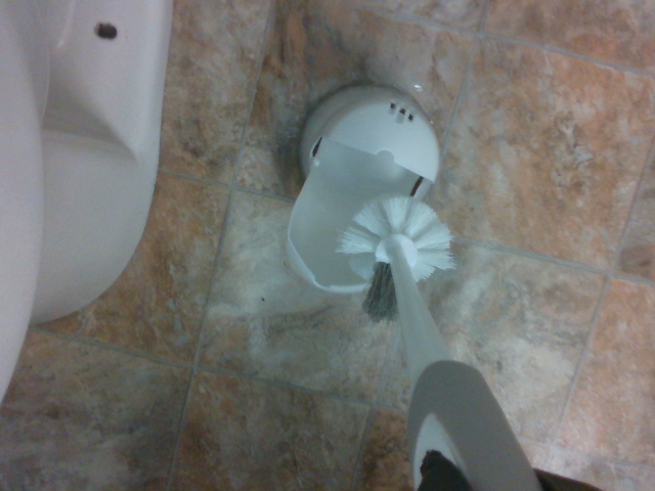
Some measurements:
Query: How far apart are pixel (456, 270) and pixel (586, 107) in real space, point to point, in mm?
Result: Somewhere around 187 millimeters.
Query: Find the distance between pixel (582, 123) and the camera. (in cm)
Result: Approximately 57.1 centimeters.
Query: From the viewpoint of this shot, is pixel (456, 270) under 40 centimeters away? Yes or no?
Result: No
